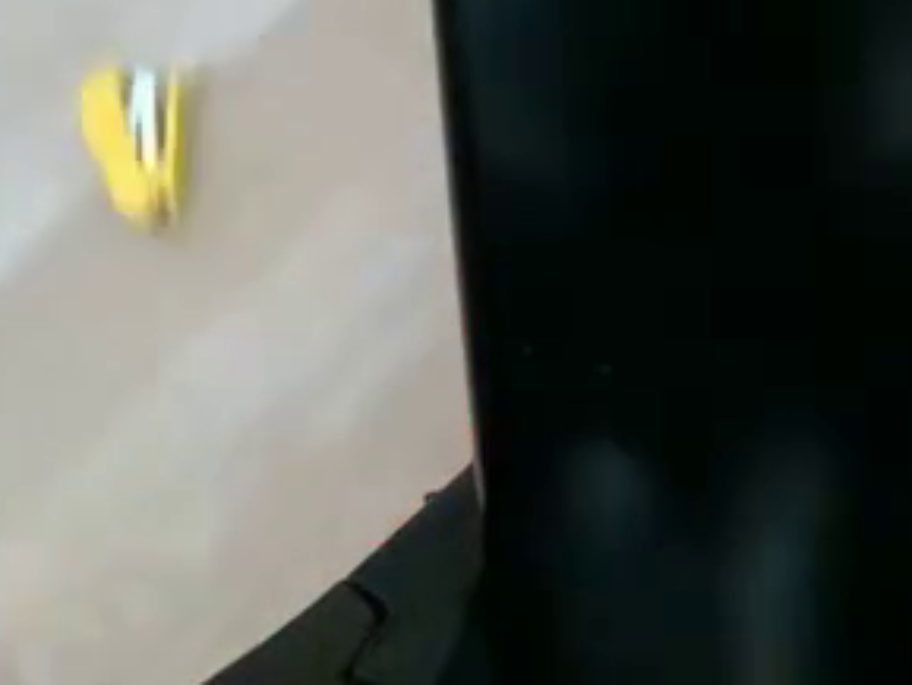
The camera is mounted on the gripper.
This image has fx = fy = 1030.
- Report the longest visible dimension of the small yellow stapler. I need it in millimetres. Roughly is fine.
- 41 millimeters
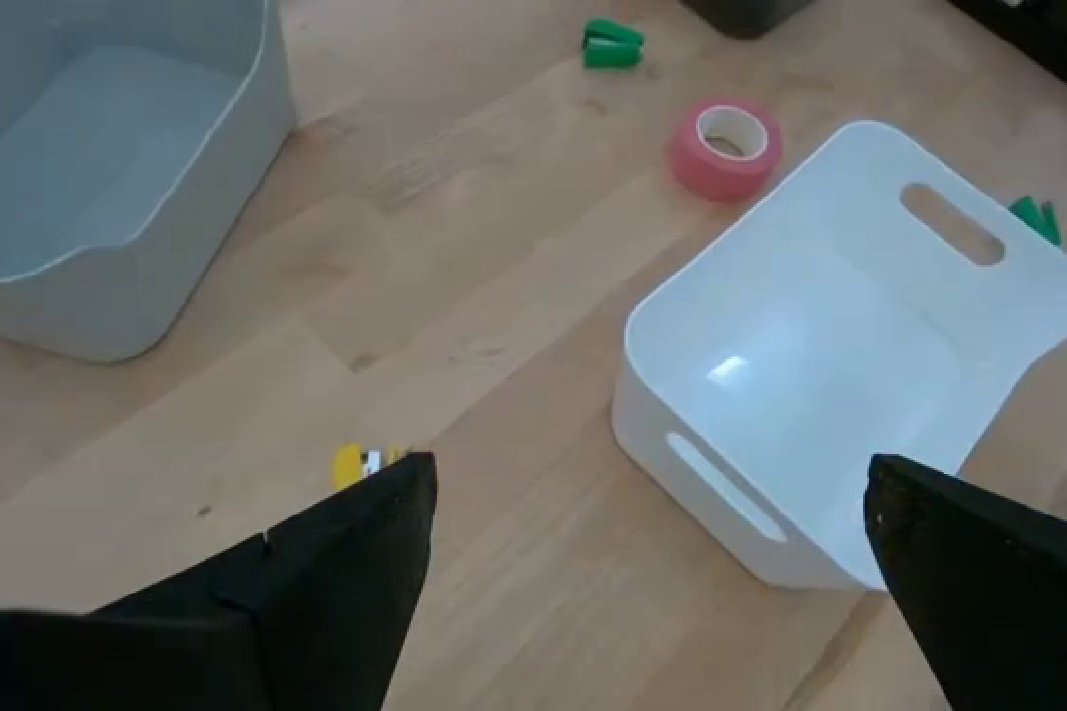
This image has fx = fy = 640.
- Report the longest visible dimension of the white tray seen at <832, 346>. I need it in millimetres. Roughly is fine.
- 203 millimeters
